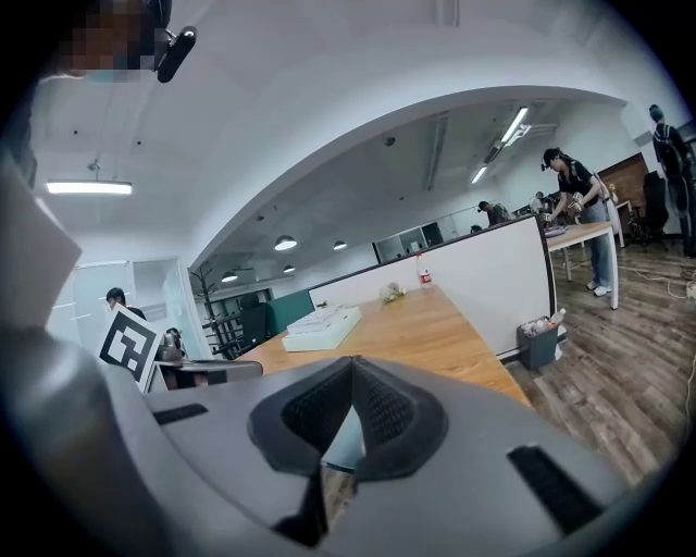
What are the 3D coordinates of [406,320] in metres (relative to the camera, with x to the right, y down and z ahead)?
(0.198, 0.165, 0.579)

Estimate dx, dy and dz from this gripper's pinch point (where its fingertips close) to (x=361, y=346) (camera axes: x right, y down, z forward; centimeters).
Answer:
(3.5, 16.5, 37.5)

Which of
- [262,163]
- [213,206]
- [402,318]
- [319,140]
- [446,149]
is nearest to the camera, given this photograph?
[402,318]

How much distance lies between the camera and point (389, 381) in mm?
74

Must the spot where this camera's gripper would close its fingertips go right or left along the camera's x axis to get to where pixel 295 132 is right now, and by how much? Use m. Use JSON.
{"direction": "left", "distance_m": 0.562}

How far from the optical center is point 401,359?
0.34 metres

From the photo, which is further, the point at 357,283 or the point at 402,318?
the point at 357,283

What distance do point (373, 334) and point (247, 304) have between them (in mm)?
1620

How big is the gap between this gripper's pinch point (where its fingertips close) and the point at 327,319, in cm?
52.4

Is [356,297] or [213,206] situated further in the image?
[213,206]

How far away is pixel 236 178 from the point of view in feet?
5.36

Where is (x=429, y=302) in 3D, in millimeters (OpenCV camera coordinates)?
(334, 119, 674)

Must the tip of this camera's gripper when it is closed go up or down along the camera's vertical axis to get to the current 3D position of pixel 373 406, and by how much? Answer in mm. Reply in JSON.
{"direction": "down", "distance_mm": 22}

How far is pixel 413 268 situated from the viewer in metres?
1.01

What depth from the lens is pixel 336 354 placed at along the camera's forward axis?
476mm

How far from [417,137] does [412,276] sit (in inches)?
142.45

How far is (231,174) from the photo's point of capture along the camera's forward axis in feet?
5.46

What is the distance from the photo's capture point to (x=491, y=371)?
0.20 meters

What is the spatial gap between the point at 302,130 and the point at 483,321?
2.20 metres

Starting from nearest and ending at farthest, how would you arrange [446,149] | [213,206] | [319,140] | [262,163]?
[319,140] → [262,163] → [213,206] → [446,149]

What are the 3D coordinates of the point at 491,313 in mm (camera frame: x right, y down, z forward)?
(897, 248, 866)

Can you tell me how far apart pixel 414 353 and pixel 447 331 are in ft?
0.39

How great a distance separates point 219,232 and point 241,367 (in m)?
2.50

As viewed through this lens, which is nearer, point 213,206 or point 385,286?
point 385,286

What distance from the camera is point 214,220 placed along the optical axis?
1.87 m

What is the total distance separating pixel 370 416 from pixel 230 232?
104.14 inches

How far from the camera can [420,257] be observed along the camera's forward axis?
978 mm
